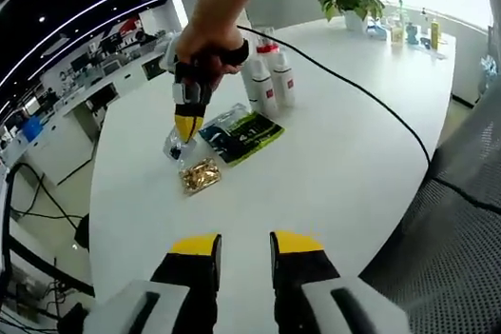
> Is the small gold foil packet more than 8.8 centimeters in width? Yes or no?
no
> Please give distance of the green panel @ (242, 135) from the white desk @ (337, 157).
17.1 centimeters
